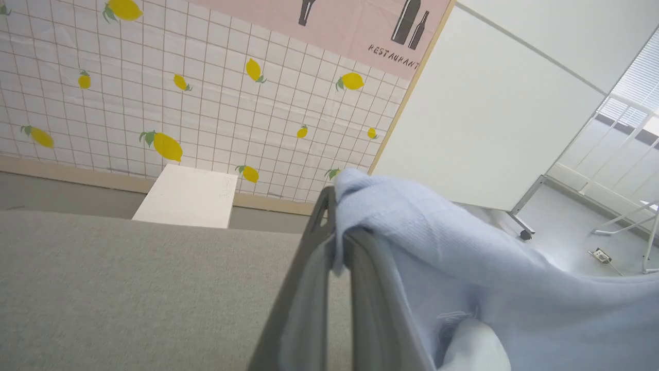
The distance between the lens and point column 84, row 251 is 300 millimetres.
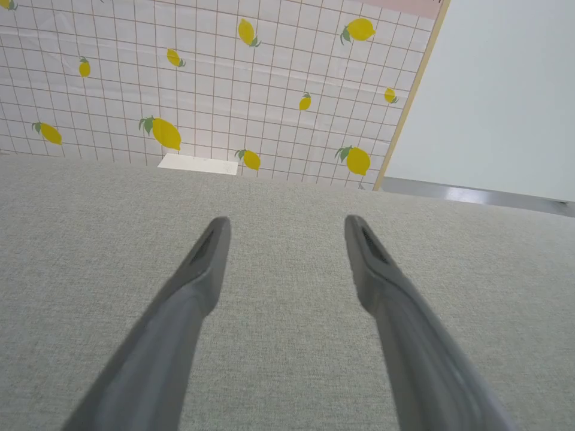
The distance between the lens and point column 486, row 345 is 235 millimetres.
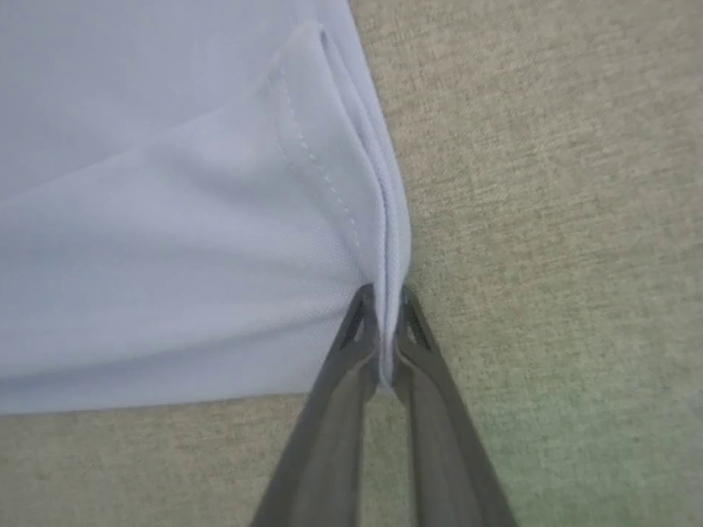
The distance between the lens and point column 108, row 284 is 115 millimetres.
